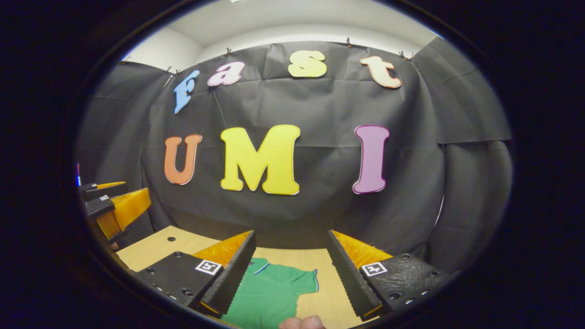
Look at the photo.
Q1. How far away from the viewer does the spot at pixel (362,178) sit?
A. 52.2 cm
B. 27.9 cm
A1. A.

Q2. How far away from the viewer does the spot at pixel (321,200) sit?
A. 55.3 cm
B. 26.4 cm
A2. A.

Q3. How far away from the viewer does the spot at pixel (273,234) sit?
A. 59.8 cm
B. 28.6 cm
C. 13.7 cm
A3. A.

